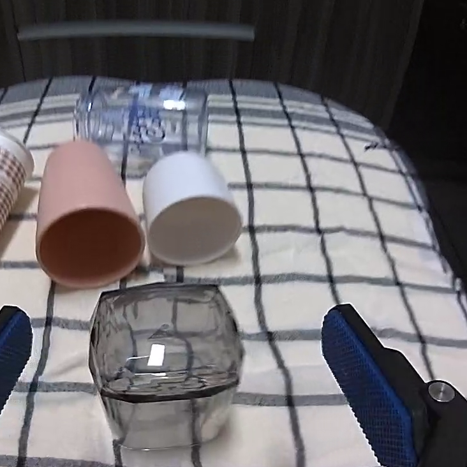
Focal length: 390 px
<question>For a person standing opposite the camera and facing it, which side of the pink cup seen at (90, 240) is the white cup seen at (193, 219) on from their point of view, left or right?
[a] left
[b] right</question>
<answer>a</answer>
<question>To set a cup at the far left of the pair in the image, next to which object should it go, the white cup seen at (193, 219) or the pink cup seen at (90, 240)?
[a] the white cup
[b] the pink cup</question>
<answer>b</answer>
